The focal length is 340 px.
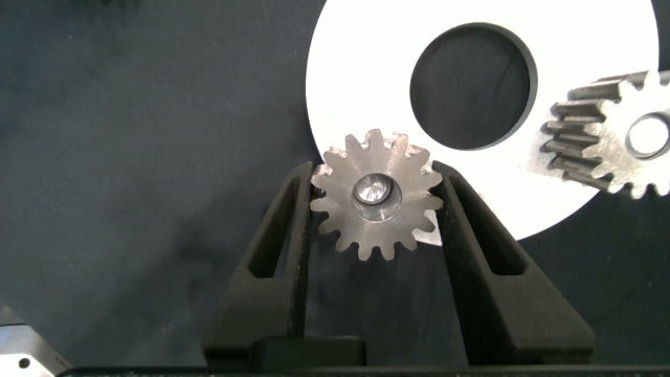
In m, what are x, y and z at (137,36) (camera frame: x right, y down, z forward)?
(-0.093, -0.071, 0.156)

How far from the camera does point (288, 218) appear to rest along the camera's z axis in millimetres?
99

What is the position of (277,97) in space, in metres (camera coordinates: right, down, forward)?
(-0.028, -0.041, 0.154)

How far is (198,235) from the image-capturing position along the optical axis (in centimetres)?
17.3

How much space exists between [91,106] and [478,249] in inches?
7.29

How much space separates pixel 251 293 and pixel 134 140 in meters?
0.134

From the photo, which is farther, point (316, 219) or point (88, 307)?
point (88, 307)

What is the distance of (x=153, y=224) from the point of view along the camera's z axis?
17.5 cm

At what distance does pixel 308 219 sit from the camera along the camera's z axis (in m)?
0.099

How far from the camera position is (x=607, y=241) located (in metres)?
0.152

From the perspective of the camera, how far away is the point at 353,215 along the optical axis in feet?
0.351

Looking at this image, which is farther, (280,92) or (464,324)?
(280,92)

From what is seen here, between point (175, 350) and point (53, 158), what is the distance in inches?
4.77

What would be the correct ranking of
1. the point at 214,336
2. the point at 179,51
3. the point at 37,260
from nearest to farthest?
the point at 214,336
the point at 179,51
the point at 37,260

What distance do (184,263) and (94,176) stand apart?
0.064 metres

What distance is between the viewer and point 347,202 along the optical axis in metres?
0.106

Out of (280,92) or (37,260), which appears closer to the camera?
(280,92)

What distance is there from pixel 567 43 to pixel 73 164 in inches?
9.21

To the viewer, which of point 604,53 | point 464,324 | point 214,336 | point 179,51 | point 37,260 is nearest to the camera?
point 214,336

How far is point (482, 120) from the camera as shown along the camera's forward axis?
14.6 centimetres

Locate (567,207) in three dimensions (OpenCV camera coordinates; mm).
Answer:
(98, 8, 144)

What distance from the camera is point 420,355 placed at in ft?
0.572

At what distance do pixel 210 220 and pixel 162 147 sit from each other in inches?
1.68
